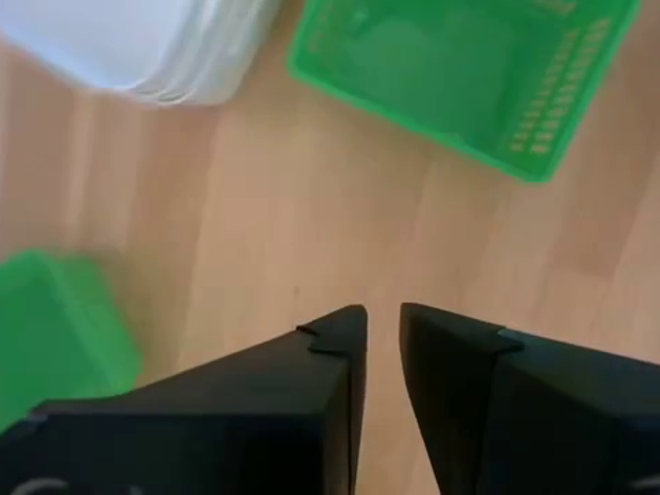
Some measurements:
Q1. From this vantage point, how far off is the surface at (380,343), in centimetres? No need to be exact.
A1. 30 cm

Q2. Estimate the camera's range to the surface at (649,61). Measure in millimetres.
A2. 263 mm

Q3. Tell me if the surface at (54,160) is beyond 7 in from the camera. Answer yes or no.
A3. Yes

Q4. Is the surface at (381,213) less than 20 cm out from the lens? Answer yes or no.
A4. No

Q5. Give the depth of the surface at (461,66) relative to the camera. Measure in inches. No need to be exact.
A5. 11 in

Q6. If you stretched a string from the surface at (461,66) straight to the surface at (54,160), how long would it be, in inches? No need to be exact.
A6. 11 in

